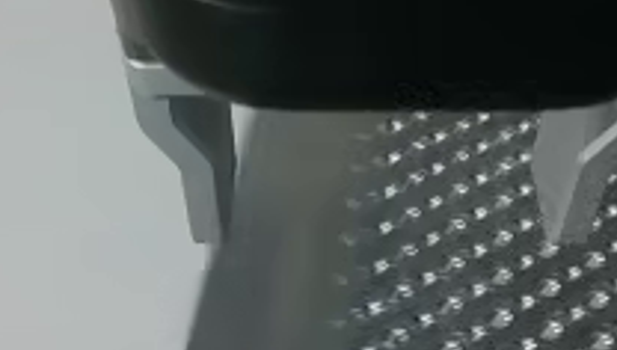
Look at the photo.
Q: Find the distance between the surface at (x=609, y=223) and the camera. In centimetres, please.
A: Roughly 38.9 cm from the viewpoint.
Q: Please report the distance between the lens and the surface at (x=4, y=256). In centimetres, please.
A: 32.6 cm.
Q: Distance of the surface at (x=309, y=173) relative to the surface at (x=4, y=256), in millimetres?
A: The distance is about 124 mm.
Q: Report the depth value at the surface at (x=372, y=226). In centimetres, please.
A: The camera is 36.3 cm from the surface at (x=372, y=226).
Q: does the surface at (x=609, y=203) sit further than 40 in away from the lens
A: No.
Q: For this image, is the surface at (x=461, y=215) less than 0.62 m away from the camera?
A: Yes.
